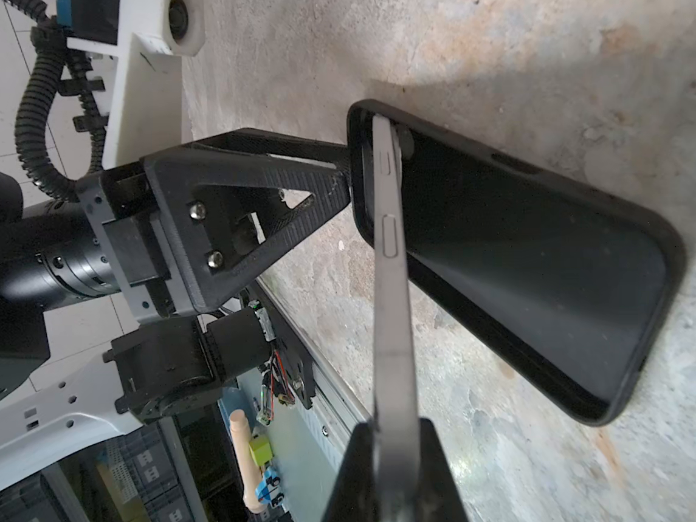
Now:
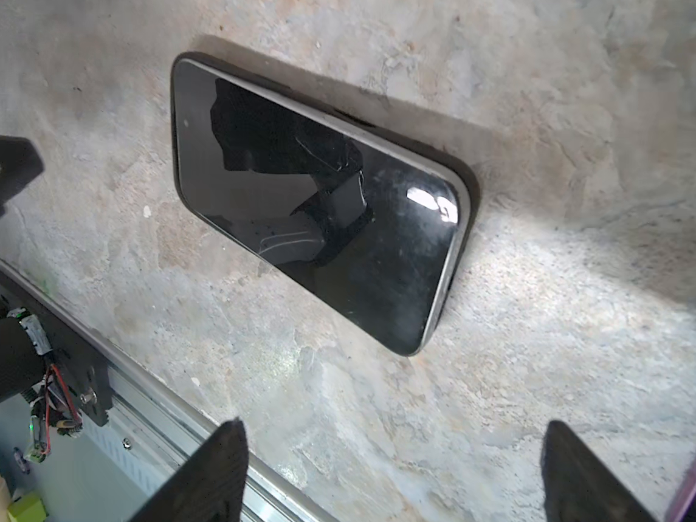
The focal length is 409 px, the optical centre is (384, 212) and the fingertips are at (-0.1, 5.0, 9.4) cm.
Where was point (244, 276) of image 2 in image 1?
[421, 323]
